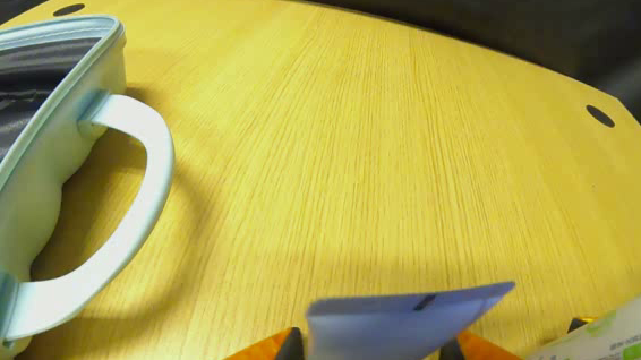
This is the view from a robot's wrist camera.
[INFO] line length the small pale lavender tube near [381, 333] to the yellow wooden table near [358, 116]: 24.4 cm
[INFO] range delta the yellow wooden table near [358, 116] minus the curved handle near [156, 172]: 14.6 cm
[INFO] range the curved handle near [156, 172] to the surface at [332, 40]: 32.9 cm
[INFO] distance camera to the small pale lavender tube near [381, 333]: 8.1 cm
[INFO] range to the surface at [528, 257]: 21.3 cm
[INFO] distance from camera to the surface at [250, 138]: 26.0 cm
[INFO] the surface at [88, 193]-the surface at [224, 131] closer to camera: The surface at [88, 193]
